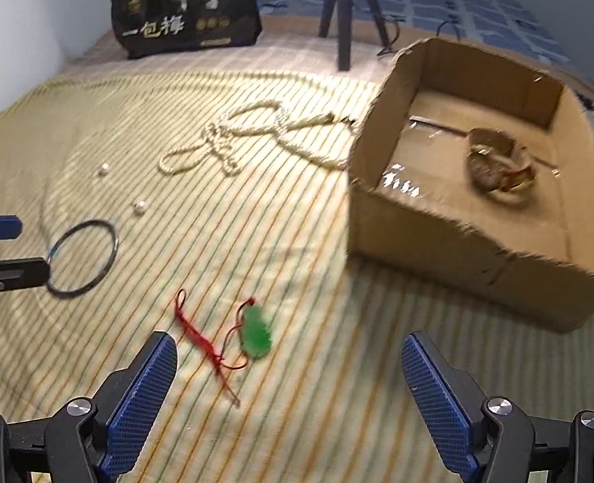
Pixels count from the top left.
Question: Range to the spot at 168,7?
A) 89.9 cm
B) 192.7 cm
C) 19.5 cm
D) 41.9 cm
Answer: D

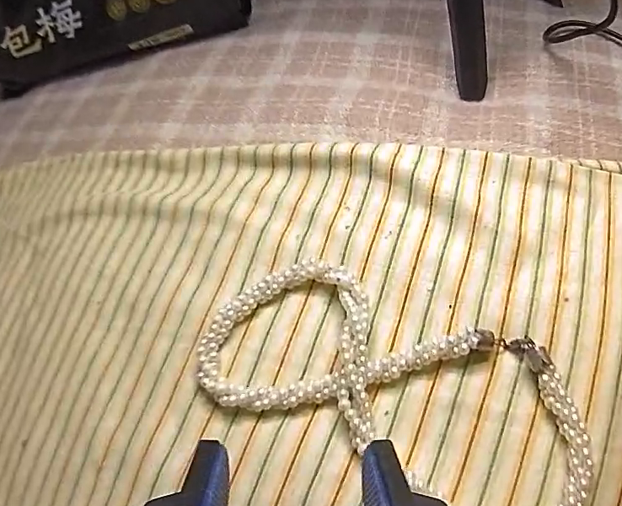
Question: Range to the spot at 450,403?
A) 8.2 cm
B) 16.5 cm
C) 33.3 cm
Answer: B

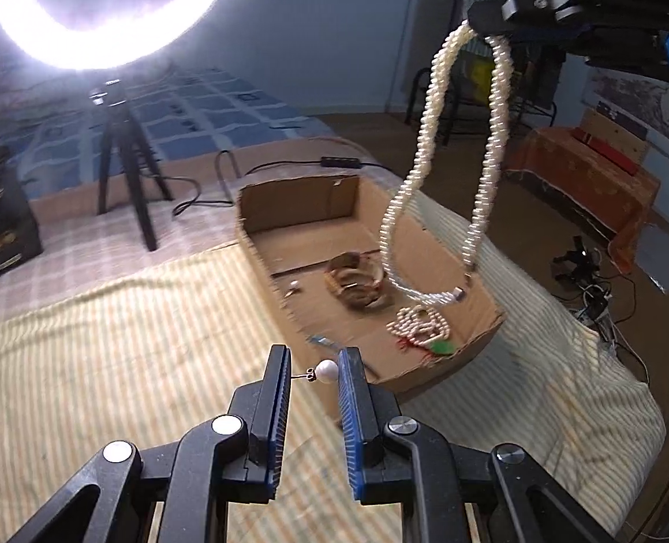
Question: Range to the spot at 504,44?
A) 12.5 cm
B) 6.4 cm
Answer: A

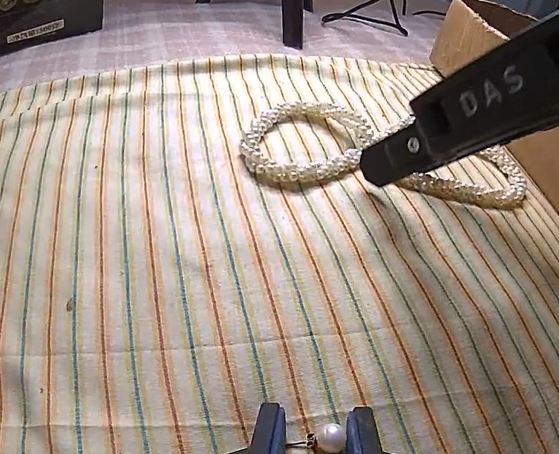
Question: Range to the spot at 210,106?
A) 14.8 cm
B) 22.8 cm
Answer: B

